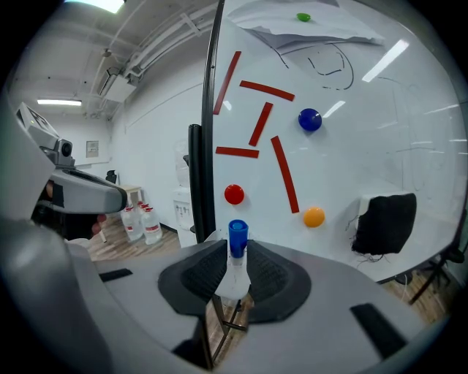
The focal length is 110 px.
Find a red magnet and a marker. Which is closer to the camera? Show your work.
Red magnet: pixel (235, 193), depth ≈ 15.6 cm
Marker: pixel (238, 237), depth ≈ 10.2 cm
Compare the depths: 10.2 < 15.6
Closer: marker
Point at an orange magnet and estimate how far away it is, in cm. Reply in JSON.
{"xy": [314, 215], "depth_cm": 12.6}
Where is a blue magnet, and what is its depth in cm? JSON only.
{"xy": [309, 120], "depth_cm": 10.6}
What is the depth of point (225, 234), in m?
0.183
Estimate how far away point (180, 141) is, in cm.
104.2
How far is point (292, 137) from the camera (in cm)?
12.4
